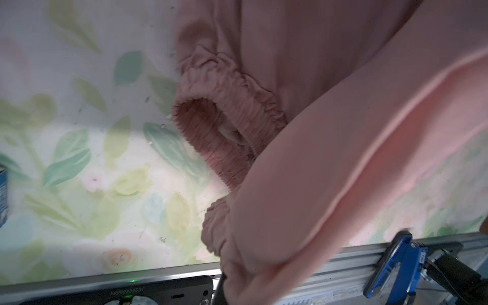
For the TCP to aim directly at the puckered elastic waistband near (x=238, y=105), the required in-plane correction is zero centimetres right and seven centimetres up.
